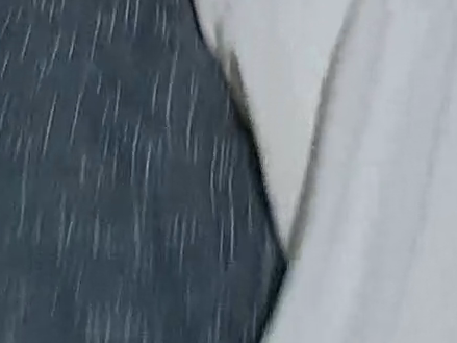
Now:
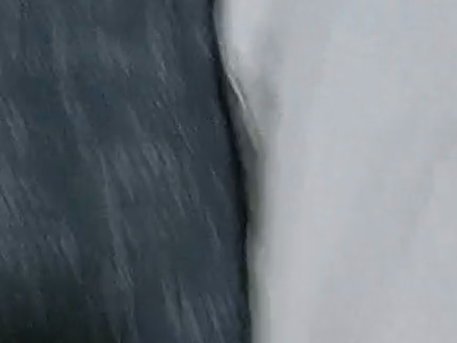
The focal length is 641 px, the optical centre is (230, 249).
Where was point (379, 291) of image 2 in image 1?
out of view
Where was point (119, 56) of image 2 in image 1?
[103, 238]
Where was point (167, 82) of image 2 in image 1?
[140, 259]
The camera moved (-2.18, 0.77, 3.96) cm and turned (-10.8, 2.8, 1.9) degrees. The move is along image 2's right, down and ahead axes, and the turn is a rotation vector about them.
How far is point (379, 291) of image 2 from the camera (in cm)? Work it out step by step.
In image 1: out of view, so can't triangulate
Estimated depth ≈ 17.3 cm
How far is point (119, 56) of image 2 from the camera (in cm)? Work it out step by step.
In image 1: (103, 238)
Lens distortion: too large to triangulate
Estimated depth ≈ 14.2 cm
